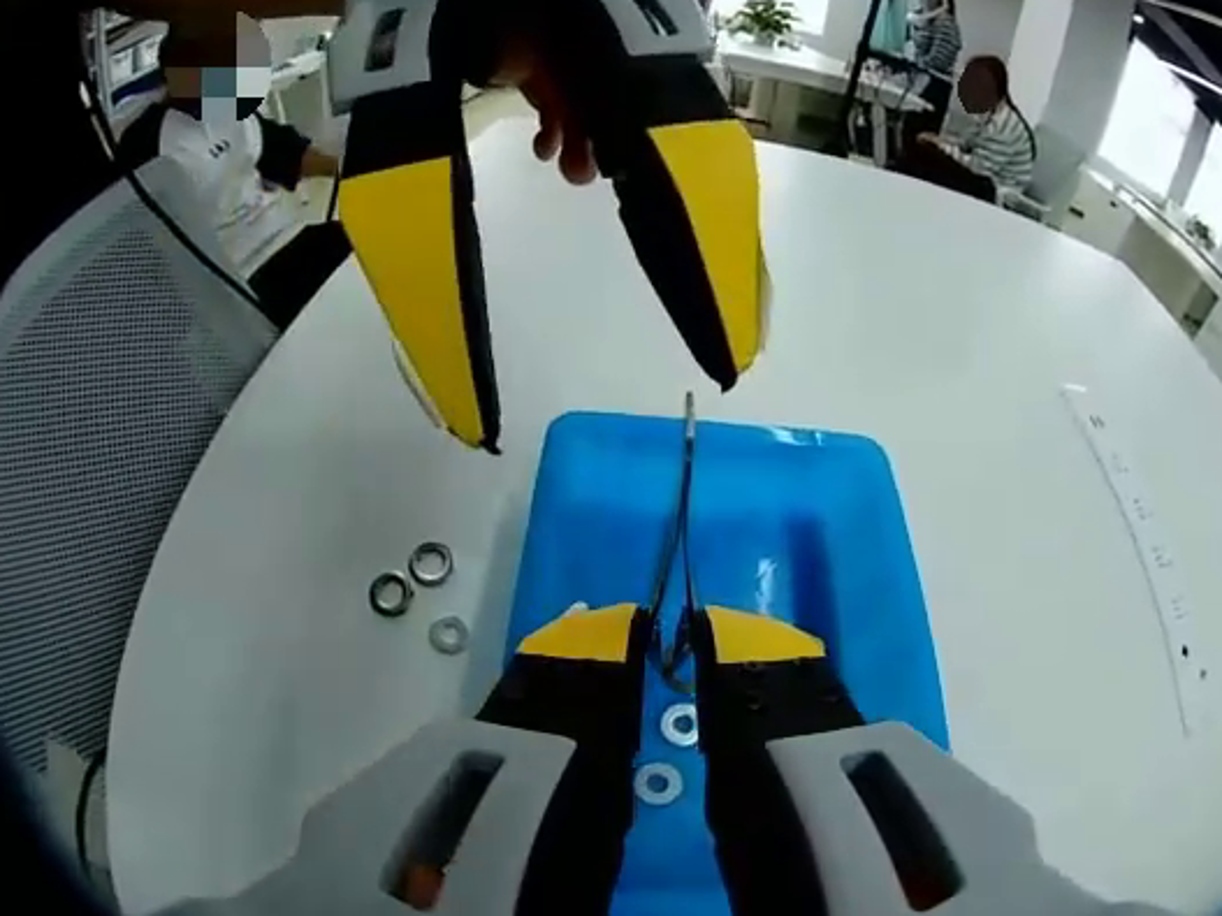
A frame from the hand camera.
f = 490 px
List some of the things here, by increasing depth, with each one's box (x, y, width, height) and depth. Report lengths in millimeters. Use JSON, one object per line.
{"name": "metal washer", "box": [633, 763, 51, 44], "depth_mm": 120}
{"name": "metal washer", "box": [661, 703, 37, 44], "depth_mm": 138}
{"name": "metal washer", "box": [429, 617, 42, 39], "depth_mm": 150}
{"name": "metal washer", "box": [369, 570, 44, 47], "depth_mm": 155}
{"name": "metal washer", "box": [408, 543, 46, 44], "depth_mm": 168}
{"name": "gray mesh chair", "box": [1002, 125, 83, 102], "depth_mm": 1540}

